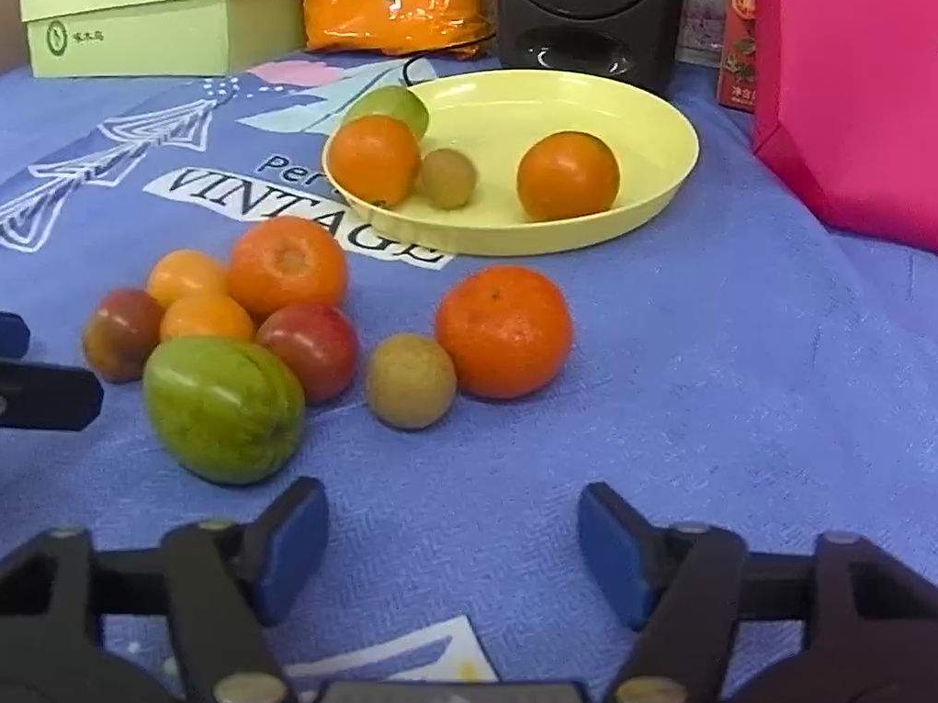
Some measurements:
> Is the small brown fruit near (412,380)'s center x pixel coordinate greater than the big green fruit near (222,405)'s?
Yes.
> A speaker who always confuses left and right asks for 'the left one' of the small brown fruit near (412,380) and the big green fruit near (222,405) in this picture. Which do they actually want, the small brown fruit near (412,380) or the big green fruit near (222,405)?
The small brown fruit.
